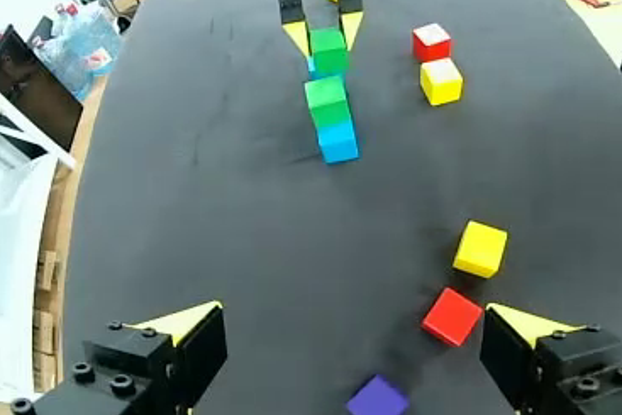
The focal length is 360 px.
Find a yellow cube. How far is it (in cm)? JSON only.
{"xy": [482, 246], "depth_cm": 23.9}
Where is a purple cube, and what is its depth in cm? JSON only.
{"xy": [377, 402], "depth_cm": 20.0}
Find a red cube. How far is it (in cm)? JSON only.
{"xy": [453, 315], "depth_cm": 22.1}
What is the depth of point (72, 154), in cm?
140.4
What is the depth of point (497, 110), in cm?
32.4
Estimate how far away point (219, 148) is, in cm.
34.7
